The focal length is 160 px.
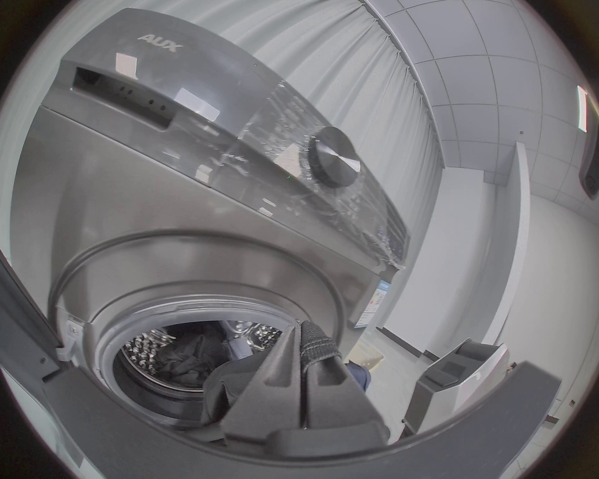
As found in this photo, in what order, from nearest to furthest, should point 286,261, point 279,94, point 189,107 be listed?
point 189,107
point 279,94
point 286,261

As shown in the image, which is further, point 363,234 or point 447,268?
point 447,268

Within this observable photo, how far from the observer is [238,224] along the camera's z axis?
125 mm

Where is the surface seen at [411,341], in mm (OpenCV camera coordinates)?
(1531, 1408, 1724)

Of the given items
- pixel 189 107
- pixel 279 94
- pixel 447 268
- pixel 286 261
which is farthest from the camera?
pixel 447 268

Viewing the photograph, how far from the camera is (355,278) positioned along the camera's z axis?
0.236m

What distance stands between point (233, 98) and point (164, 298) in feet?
0.568

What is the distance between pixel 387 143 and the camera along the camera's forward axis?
1.016m

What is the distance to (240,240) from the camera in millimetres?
136

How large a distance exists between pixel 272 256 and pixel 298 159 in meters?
0.094

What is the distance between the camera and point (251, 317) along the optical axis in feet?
0.524

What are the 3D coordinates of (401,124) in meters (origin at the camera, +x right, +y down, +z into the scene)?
(0.871, -0.982, 1.065)

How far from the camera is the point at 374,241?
221 mm

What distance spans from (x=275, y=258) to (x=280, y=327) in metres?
0.093

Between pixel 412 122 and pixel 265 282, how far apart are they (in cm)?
192.5

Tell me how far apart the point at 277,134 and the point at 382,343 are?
2.621 metres

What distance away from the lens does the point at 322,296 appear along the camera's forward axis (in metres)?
0.218

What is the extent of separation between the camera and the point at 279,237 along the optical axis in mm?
148

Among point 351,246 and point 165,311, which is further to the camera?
point 351,246

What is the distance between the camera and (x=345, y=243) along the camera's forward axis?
19.7 centimetres

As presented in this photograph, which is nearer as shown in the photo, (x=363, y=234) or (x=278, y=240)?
(x=278, y=240)

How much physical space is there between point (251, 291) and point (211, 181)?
114mm

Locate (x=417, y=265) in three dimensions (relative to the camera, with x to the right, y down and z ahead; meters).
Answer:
(1.695, 0.386, 2.010)
